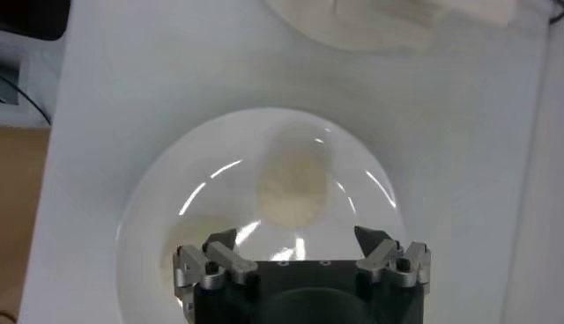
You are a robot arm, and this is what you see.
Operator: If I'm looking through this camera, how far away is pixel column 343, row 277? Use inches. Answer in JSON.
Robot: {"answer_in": 5.9}
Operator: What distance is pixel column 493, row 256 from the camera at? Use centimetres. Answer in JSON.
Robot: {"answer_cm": 40.1}
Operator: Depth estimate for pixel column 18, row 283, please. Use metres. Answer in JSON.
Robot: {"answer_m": 0.941}
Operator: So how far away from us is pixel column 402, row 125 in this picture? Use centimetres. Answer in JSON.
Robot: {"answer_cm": 36.1}
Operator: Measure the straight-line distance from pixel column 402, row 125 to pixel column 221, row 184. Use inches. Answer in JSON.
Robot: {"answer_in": 9.1}
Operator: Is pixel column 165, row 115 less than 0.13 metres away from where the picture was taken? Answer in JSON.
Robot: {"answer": false}
